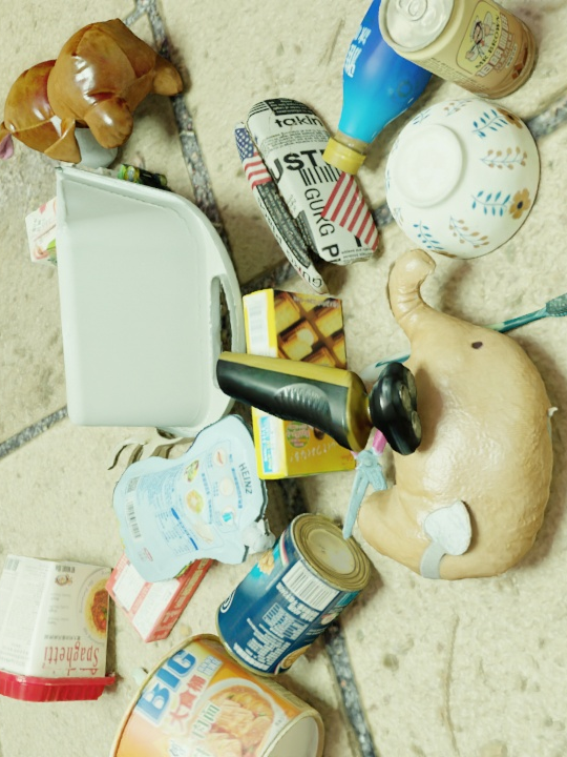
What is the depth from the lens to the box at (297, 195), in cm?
77.4
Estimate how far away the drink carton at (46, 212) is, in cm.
94.3
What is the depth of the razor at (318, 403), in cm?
65.7
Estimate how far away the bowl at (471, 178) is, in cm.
67.8
